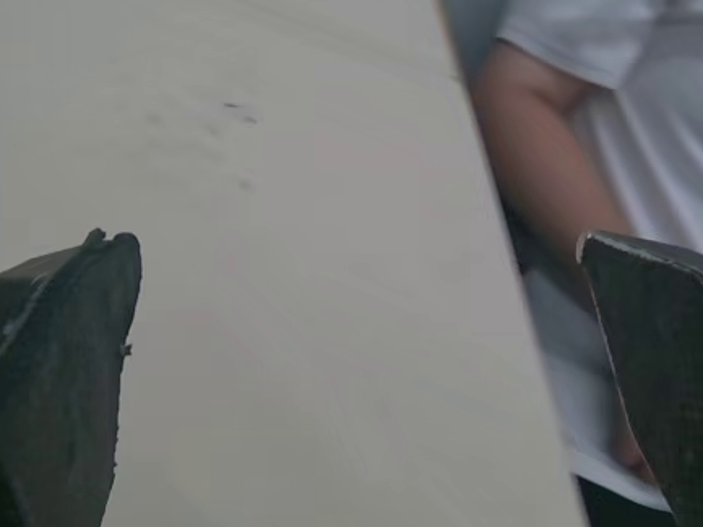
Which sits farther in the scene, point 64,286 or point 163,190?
point 163,190

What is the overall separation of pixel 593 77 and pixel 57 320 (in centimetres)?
59.4

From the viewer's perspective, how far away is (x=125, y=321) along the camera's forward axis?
0.10 meters

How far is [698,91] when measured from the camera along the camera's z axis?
1.778 ft

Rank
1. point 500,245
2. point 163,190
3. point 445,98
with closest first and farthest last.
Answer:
point 163,190 → point 500,245 → point 445,98

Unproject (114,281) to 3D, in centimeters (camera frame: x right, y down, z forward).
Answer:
(-3.4, 0.2, 8.9)

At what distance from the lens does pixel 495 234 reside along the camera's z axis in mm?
326

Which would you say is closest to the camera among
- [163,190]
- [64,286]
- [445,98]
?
[64,286]

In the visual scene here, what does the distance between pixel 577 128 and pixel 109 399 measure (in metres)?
0.60

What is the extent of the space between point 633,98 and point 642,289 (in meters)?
0.56

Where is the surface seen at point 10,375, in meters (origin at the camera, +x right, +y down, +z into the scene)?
(-0.032, 0.010, 0.058)

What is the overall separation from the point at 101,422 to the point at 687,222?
1.848ft

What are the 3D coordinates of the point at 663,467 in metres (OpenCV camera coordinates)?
(0.039, 0.026, 0.083)

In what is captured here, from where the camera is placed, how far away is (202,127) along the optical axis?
0.29 m

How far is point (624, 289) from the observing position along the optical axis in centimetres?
9.1

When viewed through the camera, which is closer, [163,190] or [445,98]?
[163,190]

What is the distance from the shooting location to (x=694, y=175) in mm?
547

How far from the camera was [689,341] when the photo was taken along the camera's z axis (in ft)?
0.25

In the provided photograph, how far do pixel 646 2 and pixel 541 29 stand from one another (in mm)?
89

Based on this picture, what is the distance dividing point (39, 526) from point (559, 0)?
0.63 m

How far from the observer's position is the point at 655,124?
1.855 feet

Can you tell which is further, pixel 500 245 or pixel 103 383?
pixel 500 245

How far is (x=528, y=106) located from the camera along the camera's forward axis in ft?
1.96
